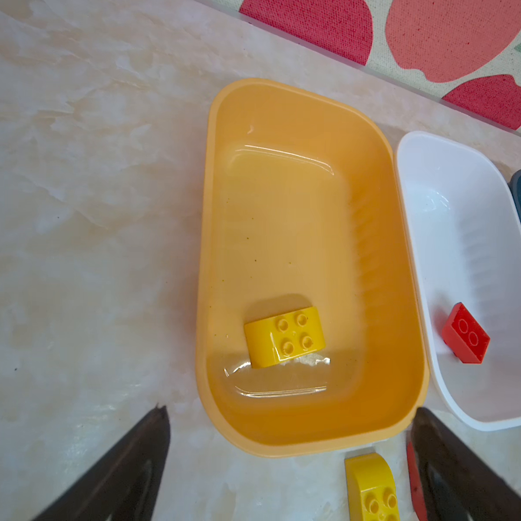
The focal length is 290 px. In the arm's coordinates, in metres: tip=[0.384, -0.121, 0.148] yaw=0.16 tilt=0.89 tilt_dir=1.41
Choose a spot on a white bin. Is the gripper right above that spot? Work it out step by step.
White bin: at (412, 235)
Going straight down, the gripper lands at: (222, 396)
Offset right in the picture ≈ 0.133 m
Offset up in the picture ≈ 0.110 m
Picture right, in the arm's axes = (cos(yaw), sin(yaw)) = (cos(0.16), sin(0.16)) = (0.987, 0.159)
Picture up, in the arm's axes = (-sin(yaw), cos(yaw)) = (-0.159, 0.987)
Move = offset right * picture right + offset up * picture up = 0.133 * (0.987, 0.159) + 0.110 * (-0.159, 0.987) = (0.114, 0.130) m
Goal = tip + move = (0.384, -0.121) + (0.114, 0.130) = (0.498, 0.009) m
Distance to move = sqrt(0.114^2 + 0.130^2) = 0.173 m
Lined up (within 0.02 m)? 0.173 >= 0.02, so no
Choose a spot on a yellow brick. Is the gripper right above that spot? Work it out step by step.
Yellow brick: at (285, 336)
Going straight down, the gripper lands at: (222, 396)
Offset right in the picture ≈ 0.042 m
Offset up in the picture ≈ 0.039 m
Picture right, in the arm's axes = (cos(yaw), sin(yaw)) = (cos(0.16), sin(0.16)) = (0.987, 0.159)
Picture up, in the arm's axes = (-sin(yaw), cos(yaw)) = (-0.159, 0.987)
Move = offset right * picture right + offset up * picture up = 0.042 * (0.987, 0.159) + 0.039 * (-0.159, 0.987) = (0.035, 0.045) m
Goal = tip + move = (0.384, -0.121) + (0.035, 0.045) = (0.419, -0.076) m
Distance to move = sqrt(0.035^2 + 0.045^2) = 0.057 m
Lined up (within 0.02 m)? 0.057 >= 0.02, so no
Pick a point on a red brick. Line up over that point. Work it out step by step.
Red brick: at (464, 334)
Going straight down, the gripper lands at: (222, 396)
Offset right in the picture ≈ 0.234 m
Offset up in the picture ≈ 0.046 m
Picture right, in the arm's axes = (cos(yaw), sin(yaw)) = (cos(0.16), sin(0.16)) = (0.987, 0.159)
Picture up, in the arm's axes = (-sin(yaw), cos(yaw)) = (-0.159, 0.987)
Move = offset right * picture right + offset up * picture up = 0.234 * (0.987, 0.159) + 0.046 * (-0.159, 0.987) = (0.224, 0.083) m
Goal = tip + move = (0.384, -0.121) + (0.224, 0.083) = (0.608, -0.038) m
Distance to move = sqrt(0.224^2 + 0.083^2) = 0.239 m
Lined up before moving (within 0.02 m)? 0.239 >= 0.02, so no
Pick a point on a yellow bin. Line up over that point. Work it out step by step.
Yellow bin: at (208, 252)
Going straight down, the gripper lands at: (222, 396)
Offset right in the picture ≈ -0.023 m
Offset up in the picture ≈ 0.078 m
Picture right, in the arm's axes = (cos(yaw), sin(yaw)) = (cos(0.16), sin(0.16)) = (0.987, 0.159)
Picture up, in the arm's axes = (-sin(yaw), cos(yaw)) = (-0.159, 0.987)
Move = offset right * picture right + offset up * picture up = -0.023 * (0.987, 0.159) + 0.078 * (-0.159, 0.987) = (-0.035, 0.073) m
Goal = tip + move = (0.384, -0.121) + (-0.035, 0.073) = (0.349, -0.048) m
Distance to move = sqrt((-0.035)^2 + 0.073^2) = 0.081 m
Lined up before moving (within 0.02 m)? 0.081 >= 0.02, so no
